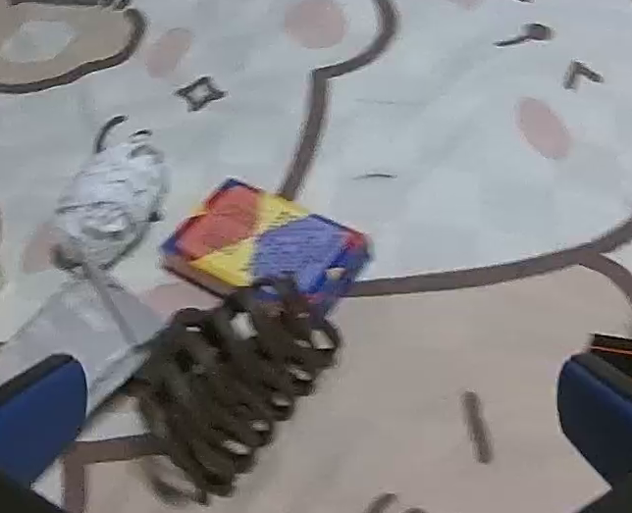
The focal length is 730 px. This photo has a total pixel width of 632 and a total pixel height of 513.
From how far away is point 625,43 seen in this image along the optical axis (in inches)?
17.40

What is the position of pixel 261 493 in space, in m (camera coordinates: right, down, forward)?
(-0.023, 0.101, 0.299)

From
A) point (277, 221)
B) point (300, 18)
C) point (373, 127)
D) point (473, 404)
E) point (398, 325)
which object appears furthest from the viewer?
point (300, 18)

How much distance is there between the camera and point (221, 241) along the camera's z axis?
37.0 centimetres

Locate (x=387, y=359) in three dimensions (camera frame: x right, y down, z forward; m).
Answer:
(0.032, 0.048, 0.335)

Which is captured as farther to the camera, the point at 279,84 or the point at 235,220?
the point at 279,84

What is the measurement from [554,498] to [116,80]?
0.38 meters

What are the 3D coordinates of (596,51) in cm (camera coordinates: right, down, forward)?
(18.3, -13.1, 44.1)

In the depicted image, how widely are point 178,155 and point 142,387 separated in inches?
6.56

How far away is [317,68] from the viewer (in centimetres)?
45.9

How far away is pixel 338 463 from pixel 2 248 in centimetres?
23.3

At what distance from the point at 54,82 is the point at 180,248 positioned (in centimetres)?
20.2

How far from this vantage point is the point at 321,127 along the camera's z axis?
1.414ft

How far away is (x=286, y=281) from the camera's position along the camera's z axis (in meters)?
0.31

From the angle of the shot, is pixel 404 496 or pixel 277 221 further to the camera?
pixel 277 221

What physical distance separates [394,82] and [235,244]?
0.15 metres

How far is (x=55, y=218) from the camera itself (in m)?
0.38

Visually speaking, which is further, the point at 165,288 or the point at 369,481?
the point at 165,288

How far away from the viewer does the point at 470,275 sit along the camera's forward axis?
1.182 ft

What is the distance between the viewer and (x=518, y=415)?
0.31m

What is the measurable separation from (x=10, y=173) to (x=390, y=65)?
0.25 meters

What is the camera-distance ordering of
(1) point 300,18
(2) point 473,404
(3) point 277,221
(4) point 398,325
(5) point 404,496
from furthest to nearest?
(1) point 300,18, (3) point 277,221, (4) point 398,325, (2) point 473,404, (5) point 404,496

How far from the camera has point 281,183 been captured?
411mm
